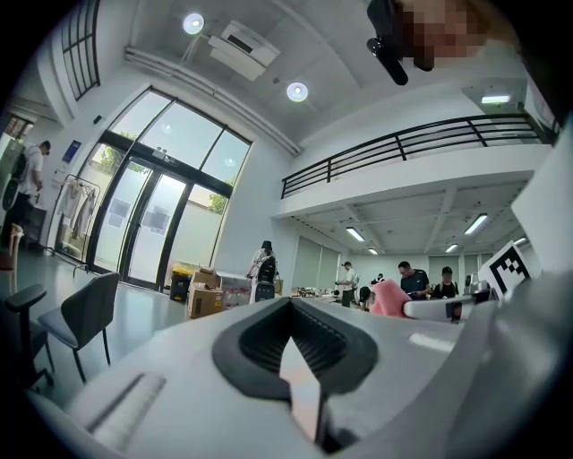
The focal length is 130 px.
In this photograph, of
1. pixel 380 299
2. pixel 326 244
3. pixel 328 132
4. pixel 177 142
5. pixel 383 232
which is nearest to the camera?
pixel 380 299

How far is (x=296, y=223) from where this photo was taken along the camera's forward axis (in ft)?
13.708

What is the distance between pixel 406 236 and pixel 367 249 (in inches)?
85.75

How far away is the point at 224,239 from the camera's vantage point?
2.688 meters

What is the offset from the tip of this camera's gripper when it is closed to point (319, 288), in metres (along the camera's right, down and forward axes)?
(1.160, 2.063, 4.681)

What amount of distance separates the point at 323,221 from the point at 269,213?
5.221 feet

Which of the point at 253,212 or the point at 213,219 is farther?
the point at 253,212

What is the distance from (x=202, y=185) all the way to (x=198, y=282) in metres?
2.048

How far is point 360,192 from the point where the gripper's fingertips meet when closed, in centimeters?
235.1

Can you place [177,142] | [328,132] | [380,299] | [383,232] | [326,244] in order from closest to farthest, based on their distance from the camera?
1. [380,299]
2. [177,142]
3. [328,132]
4. [383,232]
5. [326,244]

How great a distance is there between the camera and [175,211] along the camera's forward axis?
7.423 ft

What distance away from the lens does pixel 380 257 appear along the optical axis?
5283mm

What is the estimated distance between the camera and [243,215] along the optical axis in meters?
3.035

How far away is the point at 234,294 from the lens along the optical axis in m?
2.175

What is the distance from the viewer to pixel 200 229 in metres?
2.582

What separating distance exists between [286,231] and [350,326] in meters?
3.781

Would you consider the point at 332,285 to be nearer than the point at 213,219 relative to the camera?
No

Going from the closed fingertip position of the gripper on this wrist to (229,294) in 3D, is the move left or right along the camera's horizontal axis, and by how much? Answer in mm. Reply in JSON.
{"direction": "left", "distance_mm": 1012}

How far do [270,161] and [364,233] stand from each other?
3.636 m

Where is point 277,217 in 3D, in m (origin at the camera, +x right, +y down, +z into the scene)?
(-0.284, -0.376, 3.506)

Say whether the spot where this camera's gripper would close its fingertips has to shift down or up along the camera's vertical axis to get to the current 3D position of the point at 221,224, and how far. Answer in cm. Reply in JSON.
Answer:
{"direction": "up", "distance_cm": 21.3}

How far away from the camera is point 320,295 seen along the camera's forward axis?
178.02 inches

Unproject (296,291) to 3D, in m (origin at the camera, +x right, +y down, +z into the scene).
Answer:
(0.272, 1.855, 3.974)

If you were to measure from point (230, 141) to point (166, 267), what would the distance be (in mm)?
3419

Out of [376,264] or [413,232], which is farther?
[376,264]

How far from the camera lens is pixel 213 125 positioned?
2774 mm

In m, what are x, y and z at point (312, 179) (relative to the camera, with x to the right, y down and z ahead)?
(0.593, -1.286, 3.191)
